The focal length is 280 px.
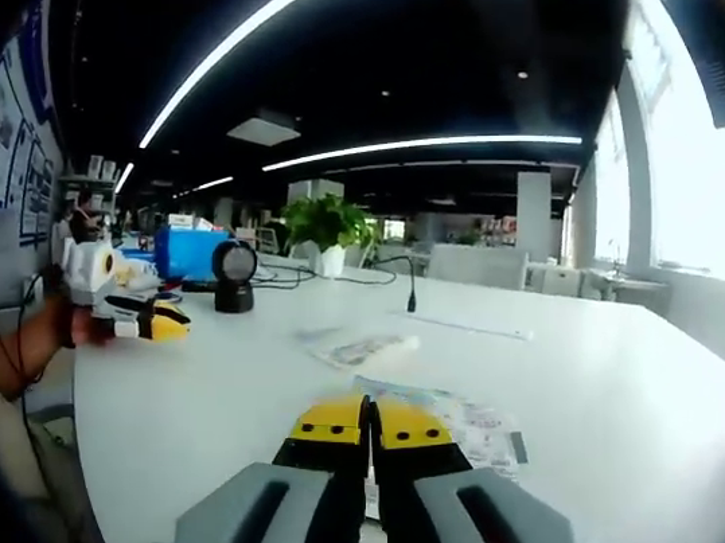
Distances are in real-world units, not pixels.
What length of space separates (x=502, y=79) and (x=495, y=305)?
2837mm

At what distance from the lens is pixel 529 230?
4.68 metres

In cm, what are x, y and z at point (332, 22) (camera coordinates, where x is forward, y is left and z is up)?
(175.5, 30.5, 214.7)

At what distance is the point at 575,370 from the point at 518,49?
2792 millimetres

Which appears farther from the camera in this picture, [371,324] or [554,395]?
[371,324]

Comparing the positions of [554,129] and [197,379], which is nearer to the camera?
[197,379]

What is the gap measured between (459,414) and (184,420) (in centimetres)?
24.0

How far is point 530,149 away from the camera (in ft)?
12.33

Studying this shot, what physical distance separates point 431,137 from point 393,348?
13.124 ft

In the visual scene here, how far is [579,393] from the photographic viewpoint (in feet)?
0.76

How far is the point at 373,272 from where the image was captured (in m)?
1.21

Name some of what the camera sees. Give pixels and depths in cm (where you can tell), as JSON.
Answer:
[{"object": "colourful sheet packet", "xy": [462, 422], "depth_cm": 20.7}, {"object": "white table", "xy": [635, 414]}, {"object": "plant", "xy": [326, 222], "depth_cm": 100.2}, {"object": "blue box", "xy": [191, 252], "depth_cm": 74.0}, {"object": "gooseneck microphone", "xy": [410, 305], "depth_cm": 60.1}, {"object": "clear sheet packet", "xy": [355, 348]}]

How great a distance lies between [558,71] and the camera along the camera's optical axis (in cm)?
178.5

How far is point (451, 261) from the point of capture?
1.24m

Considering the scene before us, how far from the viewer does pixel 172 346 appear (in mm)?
317

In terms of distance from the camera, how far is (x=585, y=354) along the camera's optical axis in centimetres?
32.9

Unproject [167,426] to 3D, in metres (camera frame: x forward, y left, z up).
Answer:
(0.169, 0.163, -0.129)

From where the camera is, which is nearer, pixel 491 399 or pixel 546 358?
pixel 491 399
